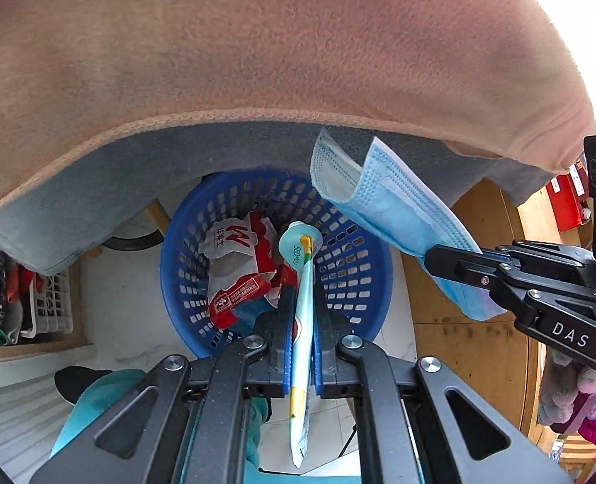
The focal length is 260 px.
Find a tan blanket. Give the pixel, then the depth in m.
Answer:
[259,57], 0.062 m

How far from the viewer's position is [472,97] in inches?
3.49

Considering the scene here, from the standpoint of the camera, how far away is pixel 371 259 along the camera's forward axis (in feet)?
1.007

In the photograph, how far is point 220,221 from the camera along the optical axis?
32.6cm

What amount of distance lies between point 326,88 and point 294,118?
0.055 feet

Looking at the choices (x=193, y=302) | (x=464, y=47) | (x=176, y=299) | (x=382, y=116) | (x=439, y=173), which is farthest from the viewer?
(x=193, y=302)

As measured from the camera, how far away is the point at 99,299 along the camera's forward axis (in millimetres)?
524

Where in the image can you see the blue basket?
(276, 231)

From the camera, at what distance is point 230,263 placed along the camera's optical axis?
12.00 inches

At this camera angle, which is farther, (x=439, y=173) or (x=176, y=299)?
(x=176, y=299)

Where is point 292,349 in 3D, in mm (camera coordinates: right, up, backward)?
(-2, -38, -84)

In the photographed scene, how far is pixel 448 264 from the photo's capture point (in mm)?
126

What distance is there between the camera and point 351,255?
34.2 centimetres

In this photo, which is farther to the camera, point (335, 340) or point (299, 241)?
point (299, 241)

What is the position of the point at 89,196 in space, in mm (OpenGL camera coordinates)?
(-131, 26, -120)

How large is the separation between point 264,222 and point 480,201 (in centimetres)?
46.2

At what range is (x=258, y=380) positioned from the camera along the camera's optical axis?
0.069m

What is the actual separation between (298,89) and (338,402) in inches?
30.04

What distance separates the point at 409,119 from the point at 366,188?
0.140 ft
